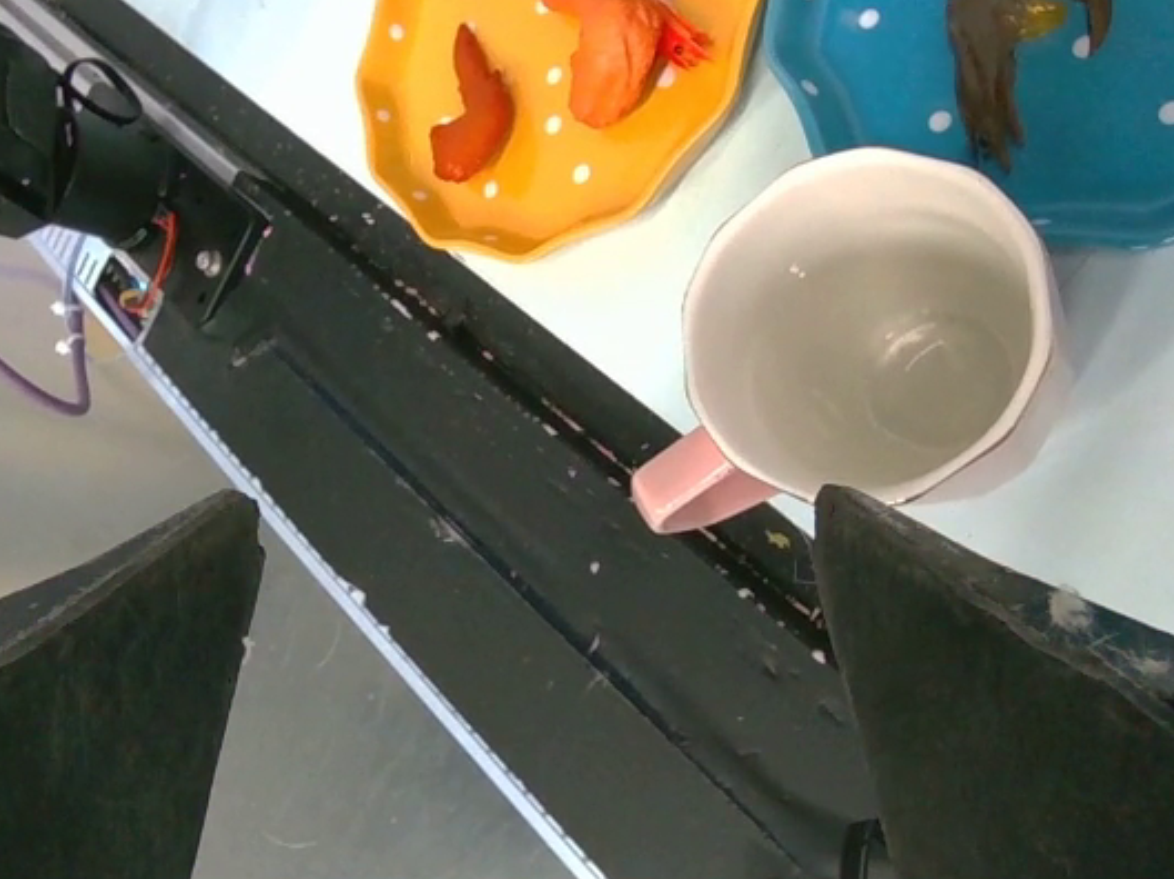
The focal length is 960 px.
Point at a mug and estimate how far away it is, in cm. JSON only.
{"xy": [879, 374], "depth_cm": 30.8}
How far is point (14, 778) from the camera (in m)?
0.080
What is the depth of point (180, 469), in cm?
51.8
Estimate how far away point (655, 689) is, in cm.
35.0
